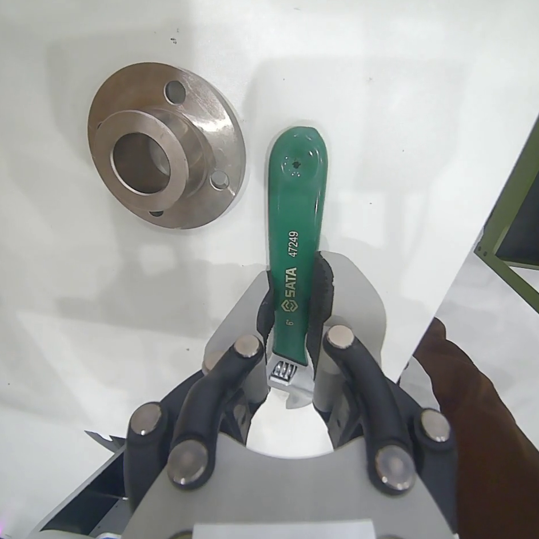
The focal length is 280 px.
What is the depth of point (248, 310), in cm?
10.3
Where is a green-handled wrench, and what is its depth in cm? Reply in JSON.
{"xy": [299, 160], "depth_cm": 9.3}
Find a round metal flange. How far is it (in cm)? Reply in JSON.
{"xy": [167, 143], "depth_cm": 7.9}
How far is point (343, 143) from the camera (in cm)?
9.6
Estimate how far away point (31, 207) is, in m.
0.12
